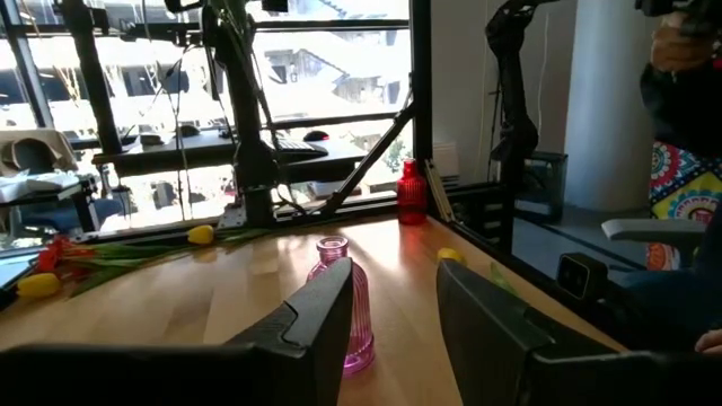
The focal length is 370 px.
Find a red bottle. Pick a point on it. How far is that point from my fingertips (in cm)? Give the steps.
Where the fingertips would meet: at (398, 271), depth ≈ 11.0 cm
Red bottle: at (412, 182), depth ≈ 75.6 cm
Forward = object depth - fingertip depth = 75.6 - 11.0 = 64.6 cm
Right of the fingertips ≈ 8.8 cm
Down from the fingertips ≈ -7.2 cm
Total distance = sqrt(forward^2 + right^2 + down^2) = sqrt(64.6^2 + 8.8^2 + (-7.2)^2) = 65.6 cm
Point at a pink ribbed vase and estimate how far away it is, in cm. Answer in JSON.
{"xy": [357, 356], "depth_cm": 35.8}
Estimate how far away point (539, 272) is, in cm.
51.1
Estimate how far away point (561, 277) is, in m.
0.470
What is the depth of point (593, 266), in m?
0.420
